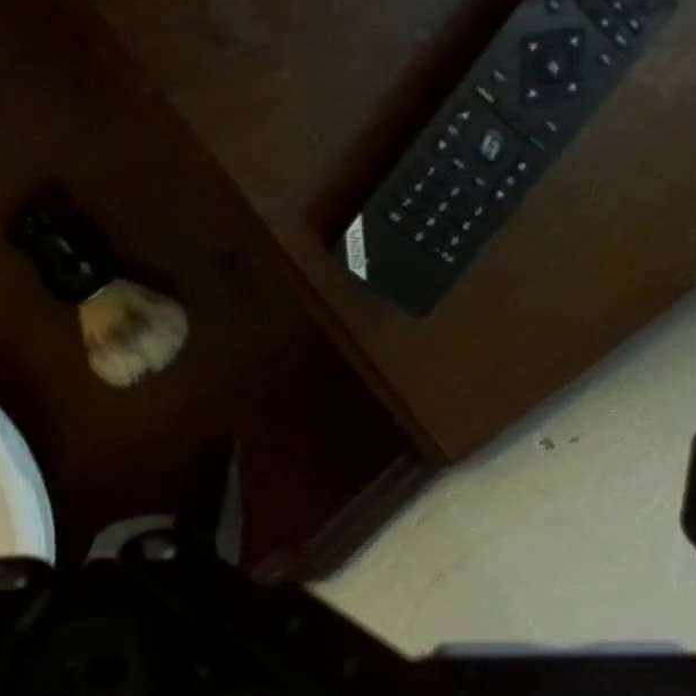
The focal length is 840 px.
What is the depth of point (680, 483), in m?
0.37
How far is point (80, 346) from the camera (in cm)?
48.5
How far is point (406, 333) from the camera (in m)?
0.39
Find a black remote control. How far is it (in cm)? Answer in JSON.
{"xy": [563, 51], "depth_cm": 32.1}
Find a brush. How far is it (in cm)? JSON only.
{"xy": [131, 320], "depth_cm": 44.5}
